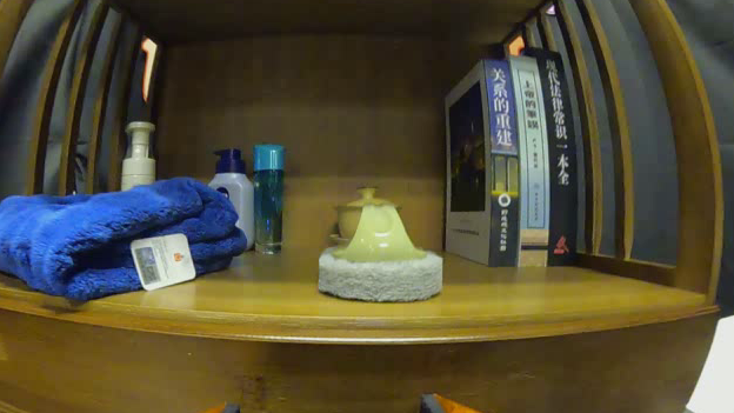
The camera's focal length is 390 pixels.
farther item, the folded blue towel near (101, 237) vs the pump bottle near (139, 157) ... pump bottle
depth at point (602, 55) (millimetres) ... 317
camera depth of point (279, 355) (millimetres) ... 166
